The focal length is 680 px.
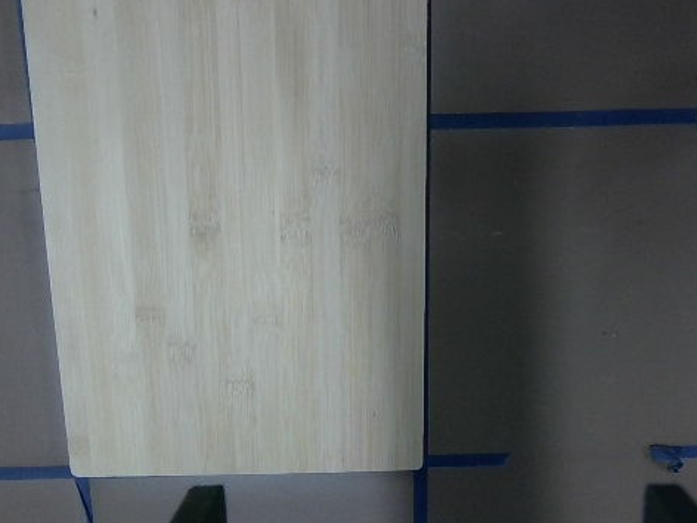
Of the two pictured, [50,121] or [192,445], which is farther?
[192,445]

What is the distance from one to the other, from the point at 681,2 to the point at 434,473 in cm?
35.4

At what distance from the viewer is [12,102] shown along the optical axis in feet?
1.427

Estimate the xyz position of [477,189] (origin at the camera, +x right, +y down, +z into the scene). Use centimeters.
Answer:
(8.5, -4.7, 44.5)

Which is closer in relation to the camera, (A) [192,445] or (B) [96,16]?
(B) [96,16]

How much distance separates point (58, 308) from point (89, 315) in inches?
0.80

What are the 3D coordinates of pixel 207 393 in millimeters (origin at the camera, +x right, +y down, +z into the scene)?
(-95, 89, 465)

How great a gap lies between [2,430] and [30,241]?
0.452 feet

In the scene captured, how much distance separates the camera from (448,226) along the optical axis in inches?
17.74

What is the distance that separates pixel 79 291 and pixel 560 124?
0.329 metres

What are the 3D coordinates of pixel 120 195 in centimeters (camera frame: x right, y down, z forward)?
(-14.3, -4.1, 43.6)

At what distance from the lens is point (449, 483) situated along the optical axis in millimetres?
492

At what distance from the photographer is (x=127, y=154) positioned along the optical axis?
1.410ft

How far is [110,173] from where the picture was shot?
1.420 ft

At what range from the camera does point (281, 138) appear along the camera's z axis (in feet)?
1.398

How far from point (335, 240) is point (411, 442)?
0.500ft

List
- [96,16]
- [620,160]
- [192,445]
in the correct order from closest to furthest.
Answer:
[96,16], [620,160], [192,445]

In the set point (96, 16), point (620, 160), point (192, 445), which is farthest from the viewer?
point (192, 445)

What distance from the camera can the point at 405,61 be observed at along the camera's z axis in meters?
0.416

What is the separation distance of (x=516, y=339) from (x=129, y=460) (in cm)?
27.8

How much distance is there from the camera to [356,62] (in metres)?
0.416

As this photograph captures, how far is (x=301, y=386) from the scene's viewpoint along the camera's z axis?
46.4 centimetres

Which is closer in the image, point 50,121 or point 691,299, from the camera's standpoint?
point 50,121
